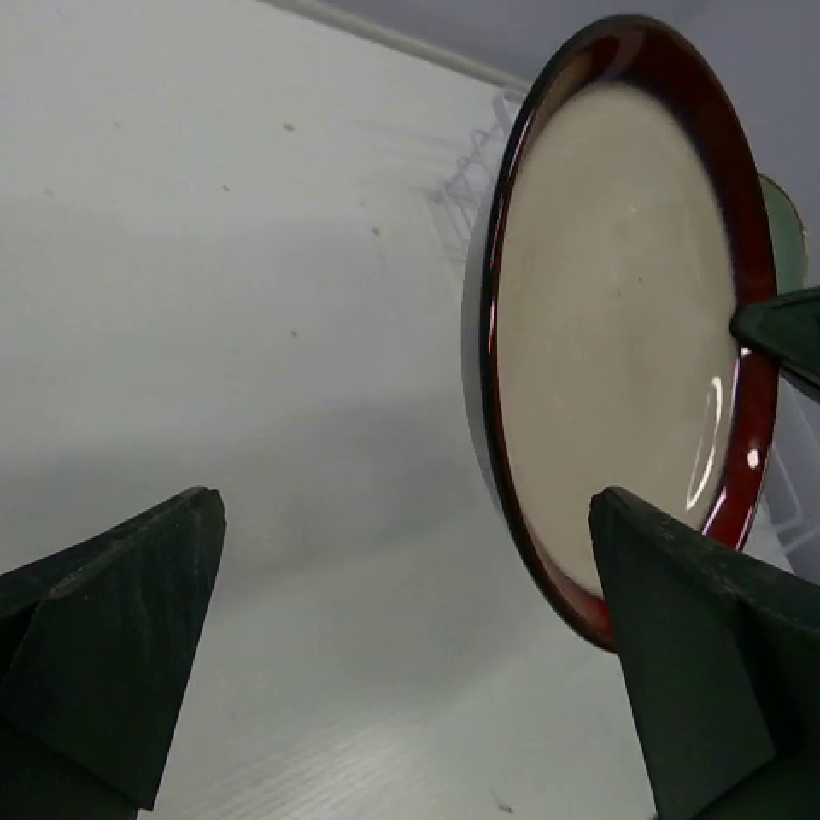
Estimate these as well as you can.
How far past the fingertips, in the pointing direction, is the plate at x=619, y=248? Report lengths in centimetres. -> 10.4 cm
Figure out whether the plate at x=619, y=248 lies left or right of the hand. -> right
